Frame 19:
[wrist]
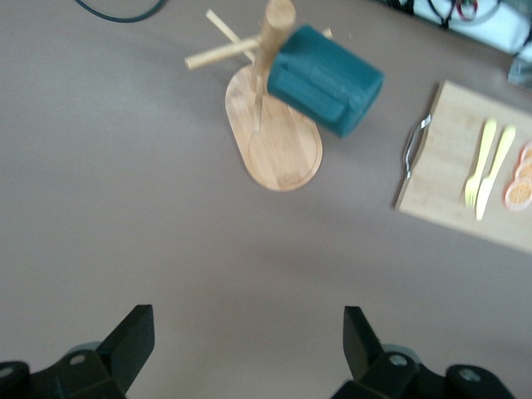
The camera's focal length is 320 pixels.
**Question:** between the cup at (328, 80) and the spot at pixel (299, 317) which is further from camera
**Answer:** spot at pixel (299, 317)

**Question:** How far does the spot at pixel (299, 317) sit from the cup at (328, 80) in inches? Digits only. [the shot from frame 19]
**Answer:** 18.1

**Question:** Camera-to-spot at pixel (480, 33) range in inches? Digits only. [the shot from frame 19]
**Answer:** 22.6

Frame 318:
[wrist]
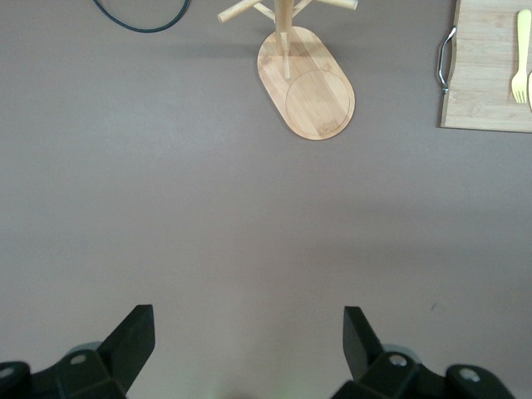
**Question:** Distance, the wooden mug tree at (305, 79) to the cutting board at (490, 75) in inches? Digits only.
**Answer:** 13.1

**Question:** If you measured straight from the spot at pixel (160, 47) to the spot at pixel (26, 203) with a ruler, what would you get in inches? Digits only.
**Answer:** 16.2

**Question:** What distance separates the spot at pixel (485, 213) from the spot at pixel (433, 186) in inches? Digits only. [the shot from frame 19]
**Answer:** 4.8

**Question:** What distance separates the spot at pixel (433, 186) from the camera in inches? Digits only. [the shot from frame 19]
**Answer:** 23.1

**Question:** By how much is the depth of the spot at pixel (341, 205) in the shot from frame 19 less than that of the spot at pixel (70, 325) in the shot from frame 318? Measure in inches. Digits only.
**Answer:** 3.6

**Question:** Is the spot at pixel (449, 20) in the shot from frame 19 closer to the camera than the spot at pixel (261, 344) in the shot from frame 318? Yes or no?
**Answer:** yes

